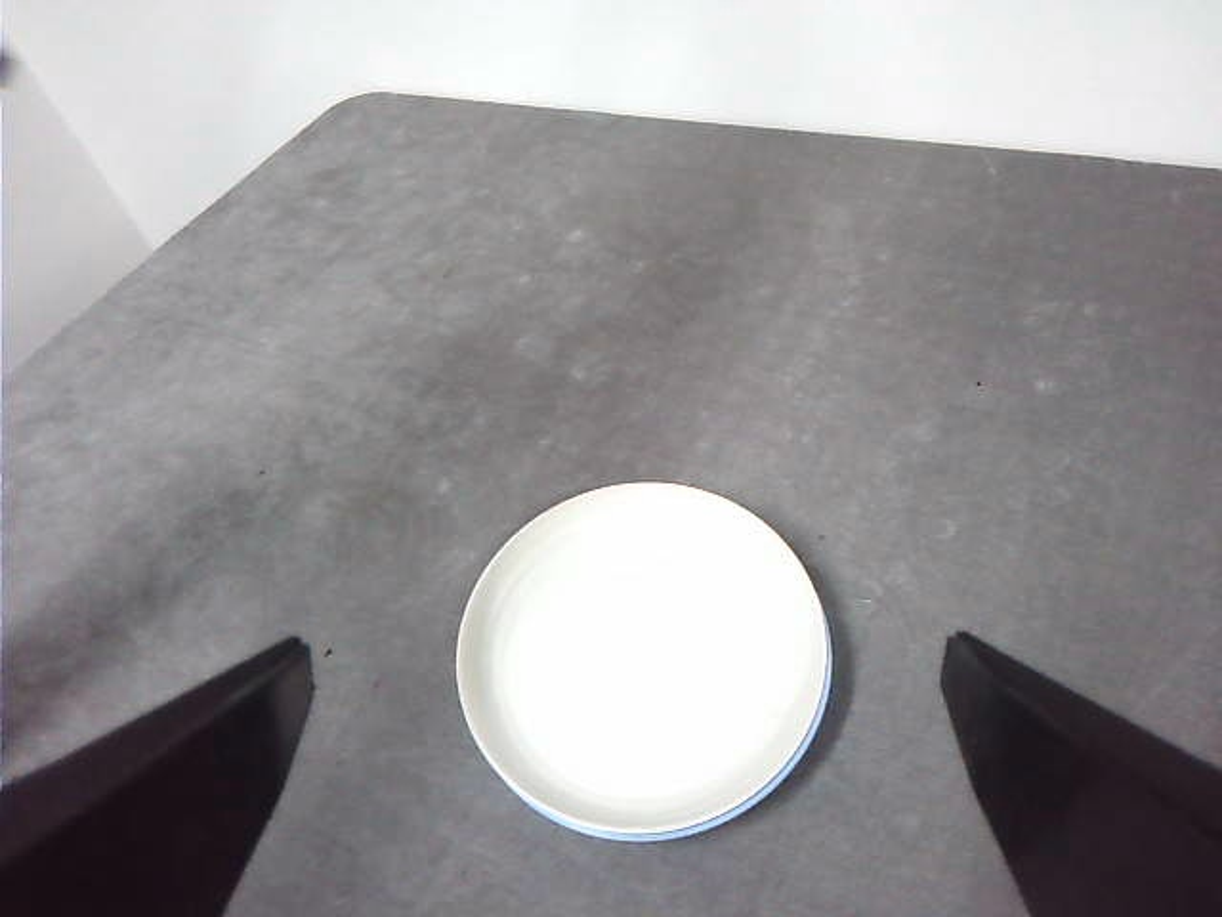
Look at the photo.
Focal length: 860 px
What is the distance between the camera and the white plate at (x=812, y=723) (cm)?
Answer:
I'd estimate 43.5 centimeters.
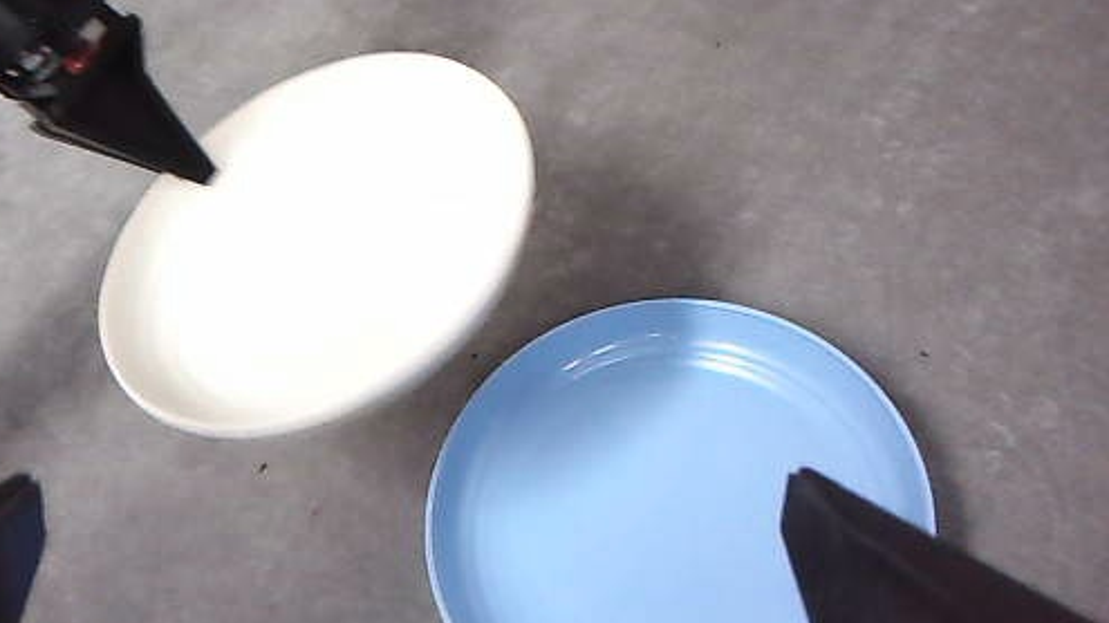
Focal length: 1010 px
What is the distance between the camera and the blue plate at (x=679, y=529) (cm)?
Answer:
I'd estimate 41.7 centimeters.
